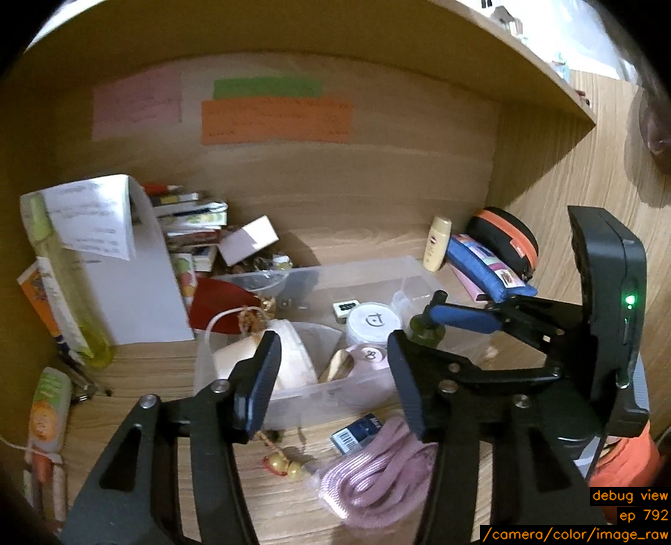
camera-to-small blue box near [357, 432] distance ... 19.9 centimeters
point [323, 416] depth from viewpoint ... 20.3 centimeters
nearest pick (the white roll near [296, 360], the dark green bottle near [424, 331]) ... The white roll
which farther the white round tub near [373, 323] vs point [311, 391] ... The white round tub near [373, 323]
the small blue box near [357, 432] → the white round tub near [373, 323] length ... 12.5 centimeters
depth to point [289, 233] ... 38.8 centimeters
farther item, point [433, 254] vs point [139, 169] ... Point [433, 254]
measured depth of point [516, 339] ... 31.0 centimeters
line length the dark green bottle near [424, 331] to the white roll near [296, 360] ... 13.7 centimeters
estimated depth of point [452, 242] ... 43.6 centimeters
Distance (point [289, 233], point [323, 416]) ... 26.9 centimeters
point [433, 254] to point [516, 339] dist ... 21.1 centimeters
